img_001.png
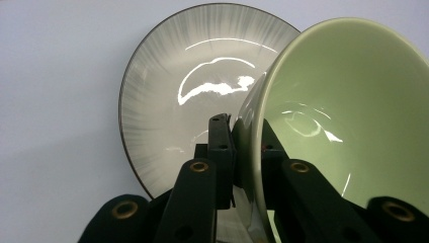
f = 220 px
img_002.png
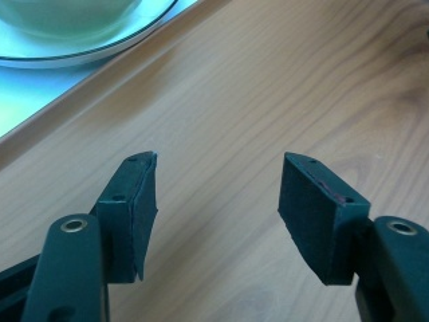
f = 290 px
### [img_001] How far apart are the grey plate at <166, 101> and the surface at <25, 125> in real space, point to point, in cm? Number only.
9.1

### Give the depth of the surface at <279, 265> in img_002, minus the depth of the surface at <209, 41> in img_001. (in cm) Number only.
-3.7

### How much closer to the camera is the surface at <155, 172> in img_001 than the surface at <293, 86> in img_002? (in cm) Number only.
4.9

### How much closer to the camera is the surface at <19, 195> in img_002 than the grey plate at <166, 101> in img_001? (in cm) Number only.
2.8

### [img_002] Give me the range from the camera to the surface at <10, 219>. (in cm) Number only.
13.2

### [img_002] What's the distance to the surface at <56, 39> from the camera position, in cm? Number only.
16.4

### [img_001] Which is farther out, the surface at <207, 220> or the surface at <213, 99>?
surface at <213, 99>

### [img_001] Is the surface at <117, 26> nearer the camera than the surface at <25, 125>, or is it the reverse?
surface at <25, 125>

